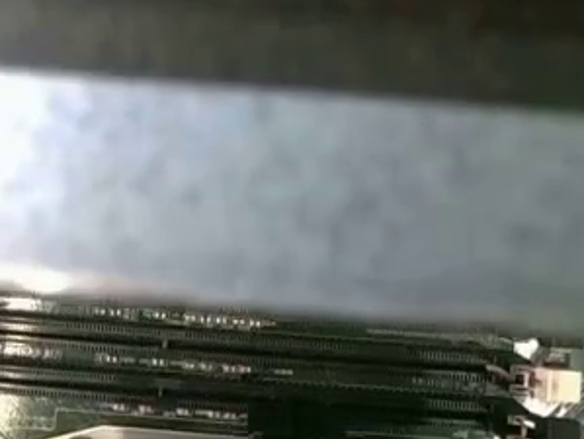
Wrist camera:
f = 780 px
Need depth of the surface at column 215, row 361 from the camera. (in cm) A rough figure will do. Answer in a sentence.
I'd say 17 centimetres.

How far off is the surface at column 28, row 381 from whoever took this picture in cm? A rough figure will do. Tell me briefly.
Estimated at 17 centimetres.

i need the depth for the surface at column 94, row 383
(in cm) A rough figure will do. Tell me briefly.
17 centimetres from the camera.

Guess how far the surface at column 458, row 373 is from the lens. (in cm) A rough figure will do. Tell me briefly.
About 17 centimetres from the camera.

